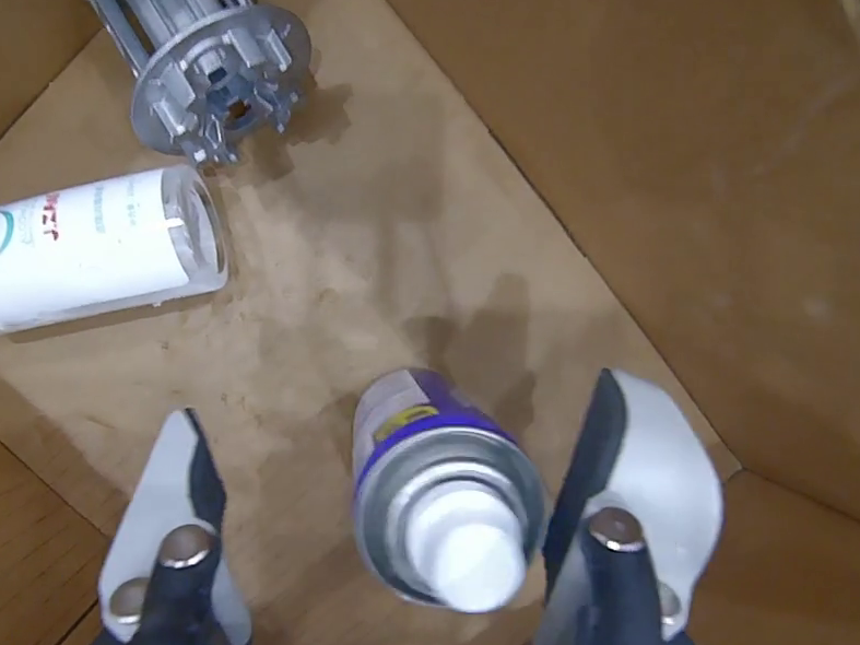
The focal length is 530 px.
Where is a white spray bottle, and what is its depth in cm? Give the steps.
Pixel: (49, 255)
Opposite edges: (2, 206), (28, 331)
Apparent size = sqrt((28 - 2)^2 + (331 - 206)^2) = 128 px
Real size: about 4.0 cm
Distance from the camera = focal length * real size / apparent size = 530 * 4.0 / 128 = 16.6 cm
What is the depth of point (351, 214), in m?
0.191
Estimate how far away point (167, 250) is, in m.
0.156
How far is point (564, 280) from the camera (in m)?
0.199
